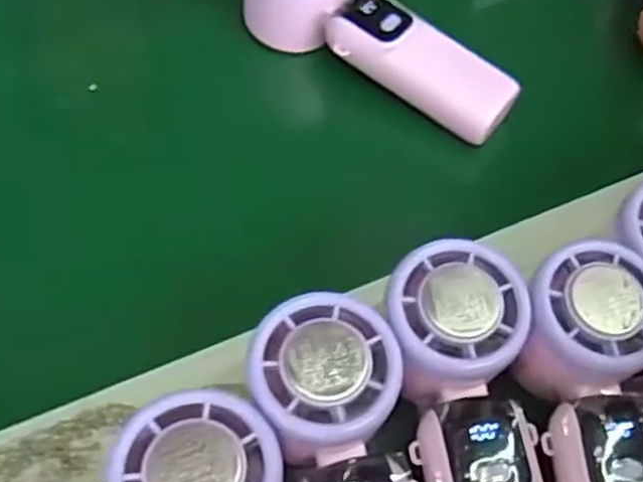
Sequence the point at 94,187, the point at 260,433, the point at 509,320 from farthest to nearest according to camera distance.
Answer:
1. the point at 94,187
2. the point at 509,320
3. the point at 260,433

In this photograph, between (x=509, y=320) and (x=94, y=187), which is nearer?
(x=509, y=320)

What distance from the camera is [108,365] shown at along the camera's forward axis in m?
0.450

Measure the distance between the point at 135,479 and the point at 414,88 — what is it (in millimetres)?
254

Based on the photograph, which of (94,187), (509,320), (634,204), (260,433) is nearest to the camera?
(260,433)

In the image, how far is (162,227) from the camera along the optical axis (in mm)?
485

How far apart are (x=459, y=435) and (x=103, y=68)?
1.114 ft

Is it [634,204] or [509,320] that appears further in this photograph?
[634,204]

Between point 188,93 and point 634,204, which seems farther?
point 188,93

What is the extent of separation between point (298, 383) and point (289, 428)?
15mm

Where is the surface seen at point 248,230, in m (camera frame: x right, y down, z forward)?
(-0.048, -0.006, 0.504)

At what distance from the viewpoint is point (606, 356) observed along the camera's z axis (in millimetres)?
273

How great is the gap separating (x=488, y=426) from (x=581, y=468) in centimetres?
3.8

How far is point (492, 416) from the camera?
27.0cm

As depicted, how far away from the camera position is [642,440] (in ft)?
0.883

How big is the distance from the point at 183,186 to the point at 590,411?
12.17 inches

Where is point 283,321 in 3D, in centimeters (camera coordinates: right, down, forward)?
(-1.3, 3.0, 26.9)

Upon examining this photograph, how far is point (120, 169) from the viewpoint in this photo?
1.563 feet

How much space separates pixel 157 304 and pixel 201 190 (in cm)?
8.0

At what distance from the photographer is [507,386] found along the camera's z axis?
31.8 cm

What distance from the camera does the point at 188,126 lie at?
0.492 metres

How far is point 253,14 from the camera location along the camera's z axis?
16.92 inches

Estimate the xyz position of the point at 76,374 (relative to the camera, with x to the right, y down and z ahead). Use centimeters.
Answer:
(-14.1, 7.9, 43.6)
